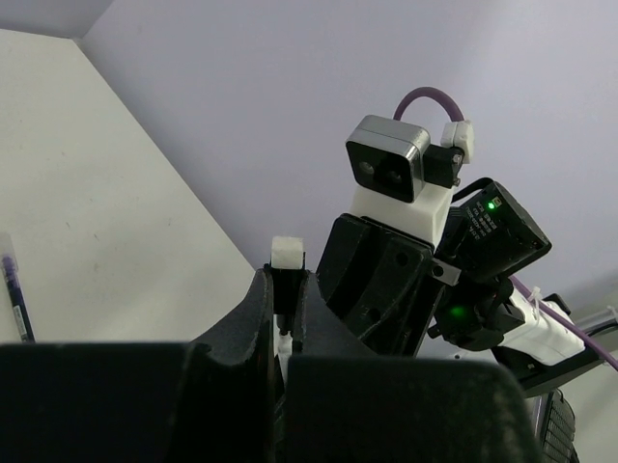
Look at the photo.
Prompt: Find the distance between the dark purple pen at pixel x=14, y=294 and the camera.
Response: About 37.2 cm

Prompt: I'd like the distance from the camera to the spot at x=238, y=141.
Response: About 73.4 cm

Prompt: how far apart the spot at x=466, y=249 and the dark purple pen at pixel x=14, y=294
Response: About 42.0 cm

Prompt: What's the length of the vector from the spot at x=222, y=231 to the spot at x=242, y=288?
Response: About 12.6 cm

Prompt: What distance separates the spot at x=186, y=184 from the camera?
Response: About 78.0 cm

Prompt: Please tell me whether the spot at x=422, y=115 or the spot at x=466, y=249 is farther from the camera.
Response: The spot at x=422, y=115

